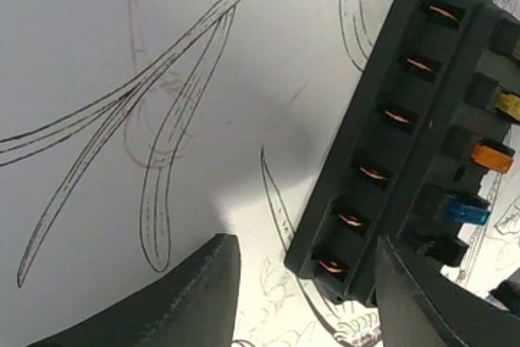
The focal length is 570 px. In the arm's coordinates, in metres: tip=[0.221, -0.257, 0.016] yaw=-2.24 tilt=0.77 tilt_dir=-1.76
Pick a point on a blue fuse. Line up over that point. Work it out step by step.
Blue fuse: pixel (467, 208)
Going straight down, the gripper lands at: (257, 224)
Gap right in the image ≈ 0.051 m
Gap up in the image ≈ 0.000 m
Image right, in the arm's axes = (cos(yaw), sin(yaw)) = (cos(-2.24), sin(-2.24)) = (-0.620, -0.784)
Image up, in the arm's axes = (-sin(yaw), cos(yaw)) = (0.784, -0.620)
Move = gap right × image right + gap up × image up = 0.051 × (-0.620, -0.784) + 0.000 × (0.784, -0.620) = (-0.032, -0.040) m
New position = tip + move = (0.221, -0.257) + (-0.032, -0.040) = (0.189, -0.297) m
Length of the move = √((-0.032)² + (-0.040)²) = 0.051 m
Already lined up (within 0.02 m)? 0.051 ≥ 0.02, so no
